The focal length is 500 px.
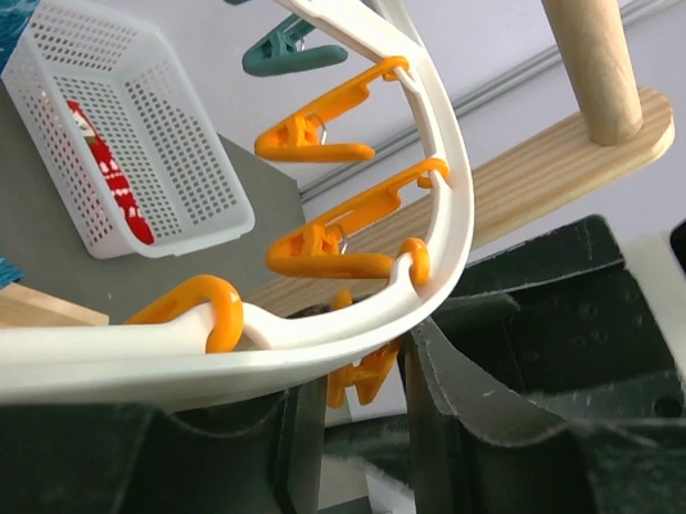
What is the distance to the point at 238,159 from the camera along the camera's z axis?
3.376 feet

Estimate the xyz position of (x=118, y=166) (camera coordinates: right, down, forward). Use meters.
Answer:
(-0.321, -0.130, 0.727)

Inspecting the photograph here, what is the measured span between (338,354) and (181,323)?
0.03m

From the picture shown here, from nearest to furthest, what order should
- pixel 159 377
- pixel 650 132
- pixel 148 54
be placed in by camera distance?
pixel 159 377, pixel 650 132, pixel 148 54

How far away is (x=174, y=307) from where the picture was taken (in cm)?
9.2

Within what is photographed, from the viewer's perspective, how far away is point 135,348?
0.259 feet

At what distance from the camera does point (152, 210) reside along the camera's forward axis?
2.451 ft

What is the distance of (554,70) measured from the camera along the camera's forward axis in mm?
1017

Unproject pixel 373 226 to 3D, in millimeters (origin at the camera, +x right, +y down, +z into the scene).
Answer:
(21, -21, 343)

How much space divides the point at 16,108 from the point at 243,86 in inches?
15.36

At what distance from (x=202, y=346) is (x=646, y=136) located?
0.27 m

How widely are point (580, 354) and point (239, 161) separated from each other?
0.94 metres

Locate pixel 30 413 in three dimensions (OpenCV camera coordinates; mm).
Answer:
(-22, 11, 36)

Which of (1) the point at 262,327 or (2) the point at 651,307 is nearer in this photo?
(1) the point at 262,327

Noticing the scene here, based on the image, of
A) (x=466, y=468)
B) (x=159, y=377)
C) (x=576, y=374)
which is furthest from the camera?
(x=576, y=374)

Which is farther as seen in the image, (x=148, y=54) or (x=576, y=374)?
(x=148, y=54)

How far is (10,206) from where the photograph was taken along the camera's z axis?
22.26 inches

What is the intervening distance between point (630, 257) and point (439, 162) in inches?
3.09

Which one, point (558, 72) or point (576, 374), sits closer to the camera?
point (576, 374)

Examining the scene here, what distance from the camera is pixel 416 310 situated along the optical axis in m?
0.12

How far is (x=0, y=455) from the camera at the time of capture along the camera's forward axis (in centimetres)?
3.4

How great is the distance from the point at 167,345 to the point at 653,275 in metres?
0.17

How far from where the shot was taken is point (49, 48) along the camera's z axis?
669 millimetres
